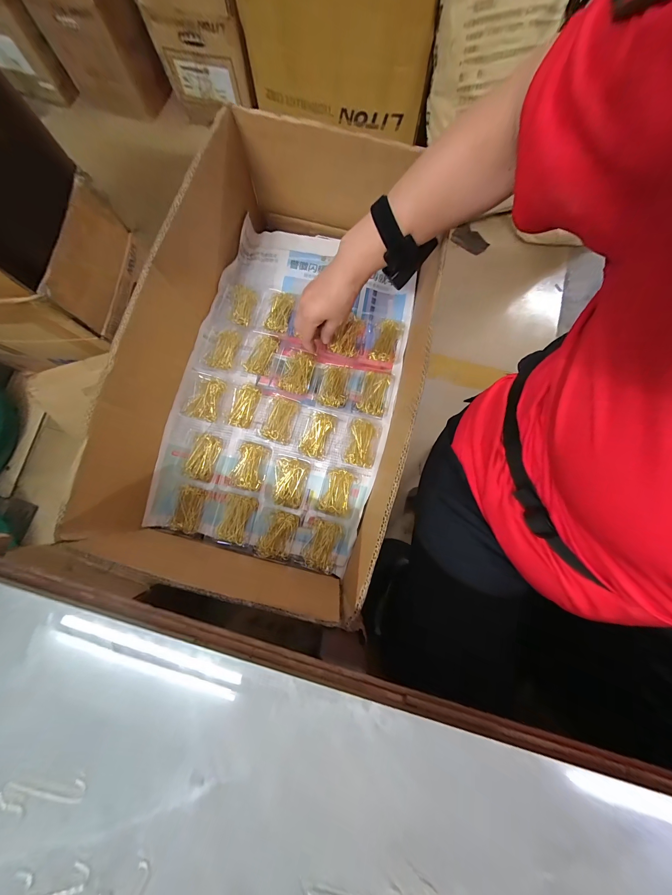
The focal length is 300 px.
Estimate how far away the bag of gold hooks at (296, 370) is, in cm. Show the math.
Opposite edges: (304, 351), (289, 393)
Actual size ~ 7.3 cm
Size in pixels = sqrt((304 - 289)**2 + (393 - 351)**2) = 45 px
Distance from the camera = focal length * actual size / size in pixels = 300 * 7.3 / 45 = 48.7 cm
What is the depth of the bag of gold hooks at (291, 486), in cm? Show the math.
Opposite edges: (295, 458), (284, 507)
Actual size ~ 7.8 cm
Size in pixels = sqrt((295 - 284)**2 + (507 - 458)**2) = 50 px
Distance from the camera = focal length * actual size / size in pixels = 300 * 7.8 / 50 = 46.8 cm
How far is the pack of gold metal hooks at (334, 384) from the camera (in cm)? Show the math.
Opposite edges: (339, 366), (329, 407)
Actual size ~ 7.0 cm
Size in pixels = sqrt((339 - 329)**2 + (407 - 366)**2) = 42 px
Distance from the camera = focal length * actual size / size in pixels = 300 * 7.0 / 42 = 50.0 cm
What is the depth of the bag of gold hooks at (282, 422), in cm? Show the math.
Opposite edges: (288, 398), (272, 441)
Actual size ~ 7.4 cm
Size in pixels = sqrt((288 - 272)**2 + (441 - 398)**2) = 46 px
Distance from the camera = focal length * actual size / size in pixels = 300 * 7.4 / 46 = 48.3 cm
